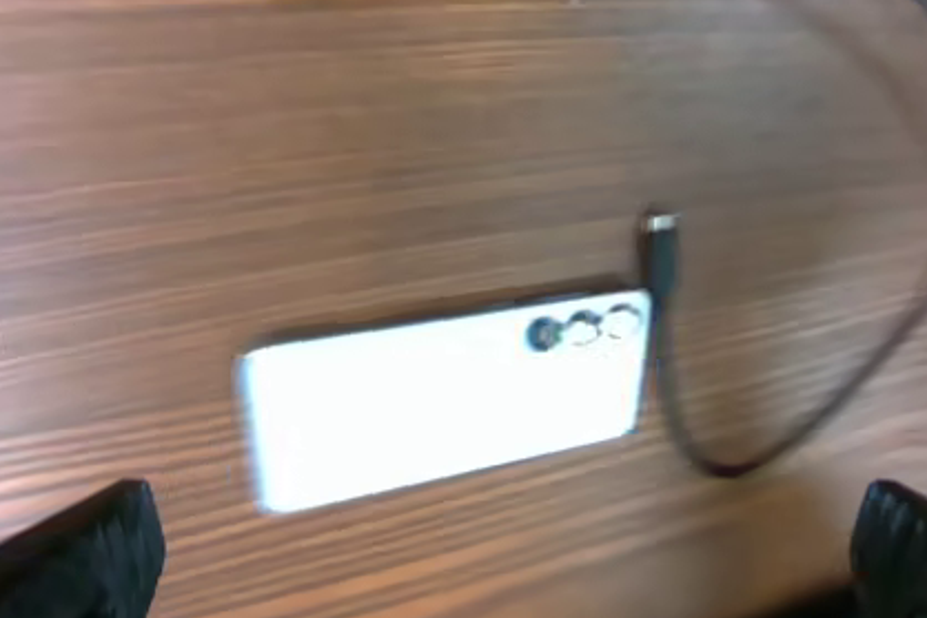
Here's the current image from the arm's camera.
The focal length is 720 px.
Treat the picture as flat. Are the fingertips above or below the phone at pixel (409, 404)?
below
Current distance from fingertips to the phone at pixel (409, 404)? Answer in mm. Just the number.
168
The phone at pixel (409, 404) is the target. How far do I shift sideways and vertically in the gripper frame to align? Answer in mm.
left by 38 and down by 87
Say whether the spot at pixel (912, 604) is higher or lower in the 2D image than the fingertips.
lower
